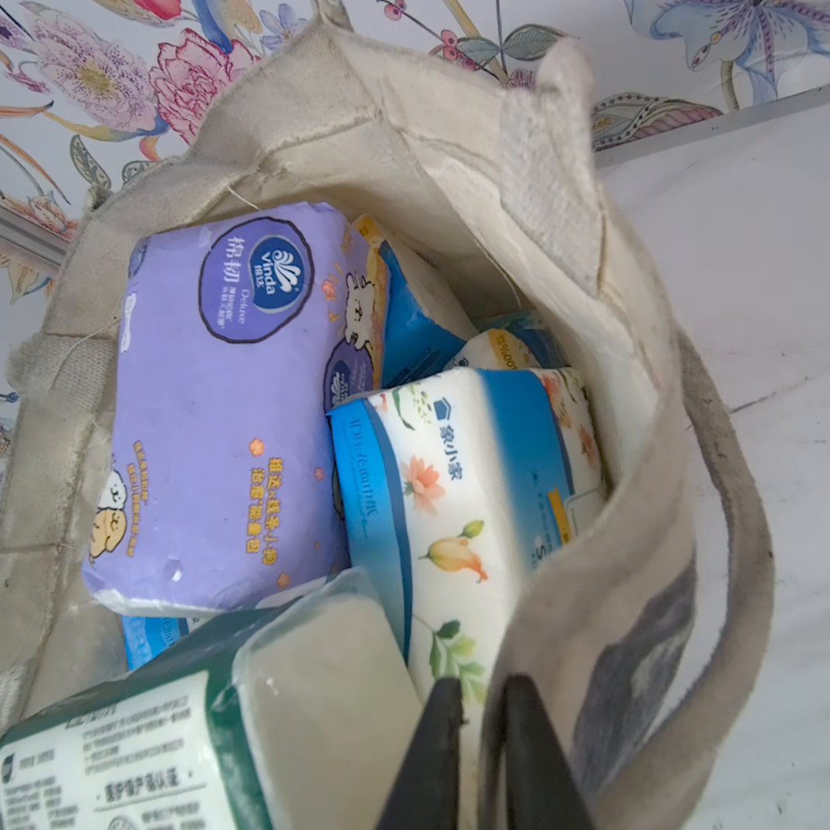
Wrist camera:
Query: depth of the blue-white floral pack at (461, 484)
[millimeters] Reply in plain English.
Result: Looking through the camera, the blue-white floral pack at (461, 484) is about 150 millimeters away.
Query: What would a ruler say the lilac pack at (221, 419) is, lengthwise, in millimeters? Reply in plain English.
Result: Based on the photo, the length of the lilac pack at (221, 419) is estimated at 132 millimeters.
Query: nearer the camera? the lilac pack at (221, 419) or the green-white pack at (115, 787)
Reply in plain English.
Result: The nearer to the camera, of the lilac pack at (221, 419) and the green-white pack at (115, 787), is the green-white pack.
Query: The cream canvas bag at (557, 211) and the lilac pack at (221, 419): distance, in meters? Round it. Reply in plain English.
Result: The direct distance between the cream canvas bag at (557, 211) and the lilac pack at (221, 419) works out to 0.13 meters.
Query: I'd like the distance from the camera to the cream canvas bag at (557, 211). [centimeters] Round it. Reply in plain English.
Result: Along the camera's viewing axis, the cream canvas bag at (557, 211) is 13 centimeters out.
